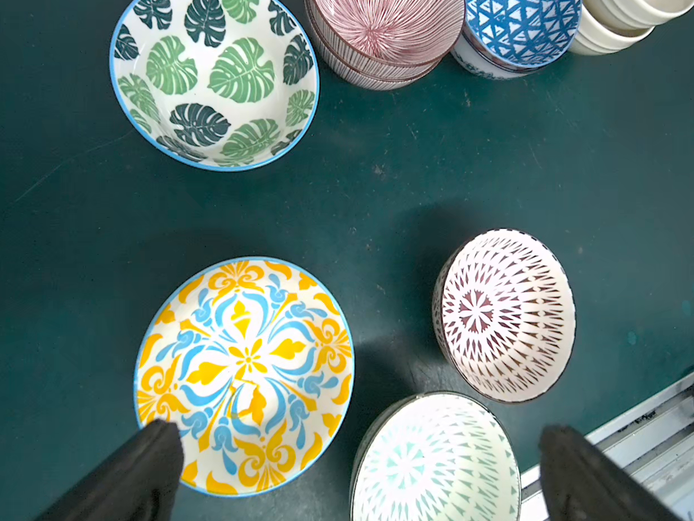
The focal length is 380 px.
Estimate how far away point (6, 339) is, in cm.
22.5
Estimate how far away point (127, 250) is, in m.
0.251
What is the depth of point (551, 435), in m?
0.093
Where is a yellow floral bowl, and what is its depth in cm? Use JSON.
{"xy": [243, 373], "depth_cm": 25.0}
